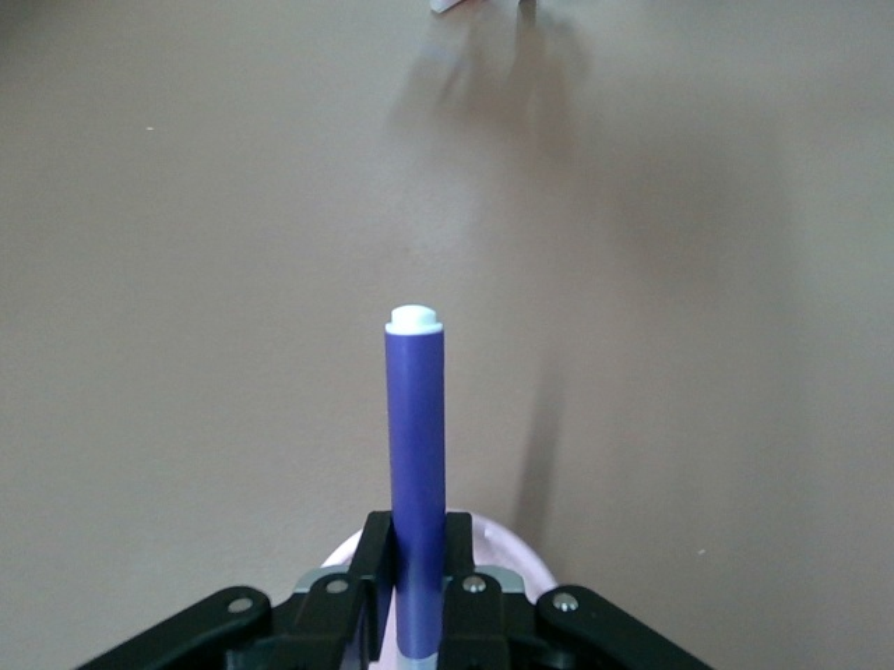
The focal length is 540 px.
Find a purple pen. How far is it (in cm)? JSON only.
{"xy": [414, 334], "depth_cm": 13.2}
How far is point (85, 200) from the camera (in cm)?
37.9
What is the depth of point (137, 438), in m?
0.299
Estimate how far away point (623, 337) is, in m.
0.327
